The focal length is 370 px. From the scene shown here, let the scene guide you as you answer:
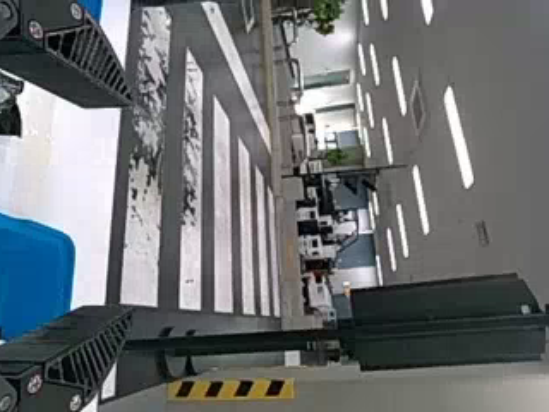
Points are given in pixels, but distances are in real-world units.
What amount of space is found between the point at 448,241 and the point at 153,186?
4547 millimetres

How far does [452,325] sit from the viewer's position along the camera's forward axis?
57.21 inches

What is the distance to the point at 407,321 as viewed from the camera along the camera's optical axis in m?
1.494

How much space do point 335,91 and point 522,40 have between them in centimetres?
644.9

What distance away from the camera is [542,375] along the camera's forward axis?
200.4cm

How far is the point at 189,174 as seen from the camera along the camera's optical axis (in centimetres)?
306.2

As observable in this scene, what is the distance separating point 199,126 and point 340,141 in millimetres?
6397

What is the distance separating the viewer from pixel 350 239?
1073.5 cm

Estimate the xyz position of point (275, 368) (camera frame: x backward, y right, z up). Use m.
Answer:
(-2.684, 0.005, -1.170)

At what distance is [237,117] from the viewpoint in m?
4.917

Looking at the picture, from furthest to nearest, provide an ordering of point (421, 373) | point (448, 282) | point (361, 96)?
point (361, 96) > point (421, 373) > point (448, 282)

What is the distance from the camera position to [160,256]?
7.938ft

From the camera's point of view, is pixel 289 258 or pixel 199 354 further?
pixel 289 258

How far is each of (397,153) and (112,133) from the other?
8.109 meters

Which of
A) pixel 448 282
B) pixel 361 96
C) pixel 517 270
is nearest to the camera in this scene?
pixel 448 282

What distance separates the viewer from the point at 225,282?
12.097ft

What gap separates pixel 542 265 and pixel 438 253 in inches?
123.86

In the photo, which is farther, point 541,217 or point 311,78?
point 311,78

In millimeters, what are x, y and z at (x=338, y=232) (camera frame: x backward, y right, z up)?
(-10846, 1857, -772)

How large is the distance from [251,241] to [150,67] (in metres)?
2.865

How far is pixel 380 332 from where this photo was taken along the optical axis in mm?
1491

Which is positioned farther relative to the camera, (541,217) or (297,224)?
(297,224)

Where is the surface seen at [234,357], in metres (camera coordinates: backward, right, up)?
(-3.647, -0.397, -1.492)
